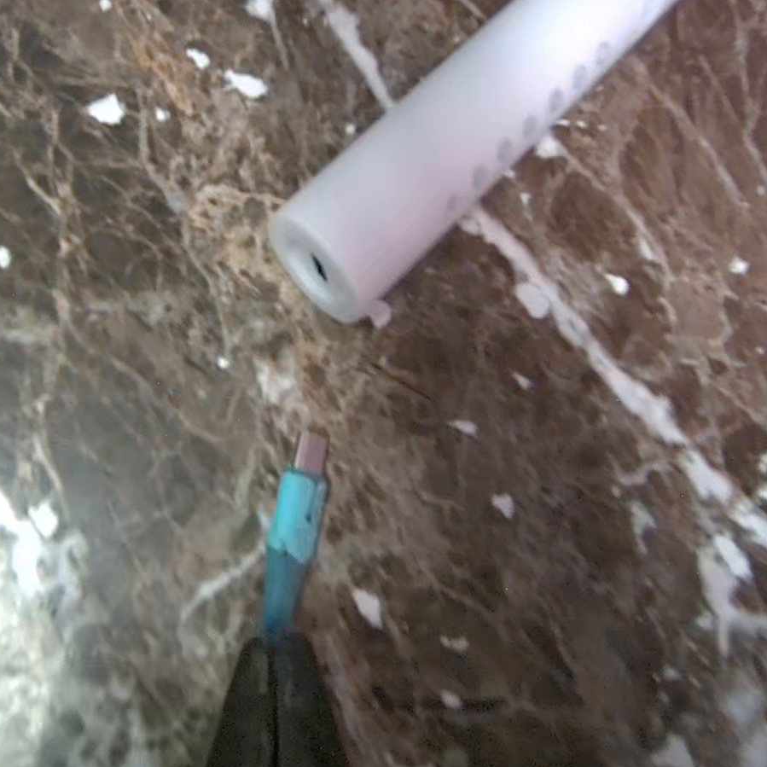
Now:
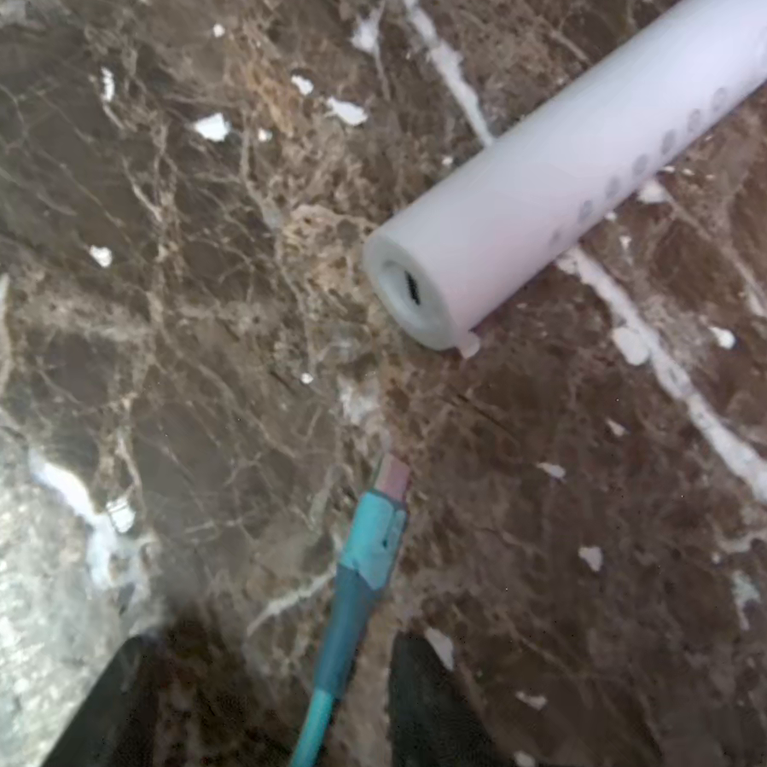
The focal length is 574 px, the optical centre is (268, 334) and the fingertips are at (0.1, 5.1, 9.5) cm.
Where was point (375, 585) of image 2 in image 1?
[302, 559]
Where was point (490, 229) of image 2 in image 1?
[389, 201]
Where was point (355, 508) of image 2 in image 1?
[278, 486]
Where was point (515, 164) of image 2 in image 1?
[411, 132]
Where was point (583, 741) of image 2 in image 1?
[502, 674]
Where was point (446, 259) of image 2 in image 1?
[347, 236]
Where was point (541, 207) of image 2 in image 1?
[435, 177]
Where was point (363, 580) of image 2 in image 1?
[290, 556]
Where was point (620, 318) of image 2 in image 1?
[522, 274]
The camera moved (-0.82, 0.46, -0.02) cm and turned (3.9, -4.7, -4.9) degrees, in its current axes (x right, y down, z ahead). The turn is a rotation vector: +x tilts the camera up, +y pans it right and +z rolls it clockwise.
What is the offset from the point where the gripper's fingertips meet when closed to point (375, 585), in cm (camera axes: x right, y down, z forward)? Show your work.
Match in image 1: (302, 559)
Lens distortion: small
Without the rotation = (302, 559) rotated by (-3.9, 4.7, 4.9) degrees = (329, 611)
Shift in x = 329 - 375 = -46 px
Pixels from centre = 329 - 268 = 61 px
Depth = (focal length * move right - pixels from centre * move ahead) / shift = (574 * (-0.82) - 61 * (-0.02)) / (-46) = (-470.68 - (-1.22)) / (-46) = -469.46 / (-46) = 10.2 cm
Right of the camera ≈ 1.9 cm
Down from the camera ≈ 4.2 cm
From the fingertips = (right, down, depth) - fingertips = (1.9, 4.2, 10.2) - (0.1, 5.1, 9.5) = (1.8, -0.9, 0.7) cm
If I closed now, would that point be between the fingertips? maybe
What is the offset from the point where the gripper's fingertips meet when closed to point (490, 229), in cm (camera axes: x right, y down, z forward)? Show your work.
Match in image 1: (389, 201)
Lens distortion: small
Without the rotation = (389, 201) rotated by (-3.9, 4.7, 4.9) degrees = (447, 252)
Shift in x = 447 - 490 = -43 px
Pixels from centre = 447 - 268 = 179 px
Depth = (focal length * move right - pixels from centre * move ahead) / shift = (574 * (-0.82) - 179 * (-0.02)) / (-43) = (-470.68 - (-3.58)) / (-43) = -467.1 / (-43) = 10.9 cm
Right of the camera = (x - centre x) * depth / focal length = (490 - 268) * 10.9 / 574 = 4.2 cm
Down from the camera = (y - centre y) * depth / focal length = (229 - 334) * 10.9 / 574 = -2.0 cm
From the fingertips = (right, down, depth) - fingertips = (4.2, -2.0, 10.9) - (0.1, 5.1, 9.5) = (4.1, -7.1, 1.4) cm
If I closed now, would that point be between the fingertips? no
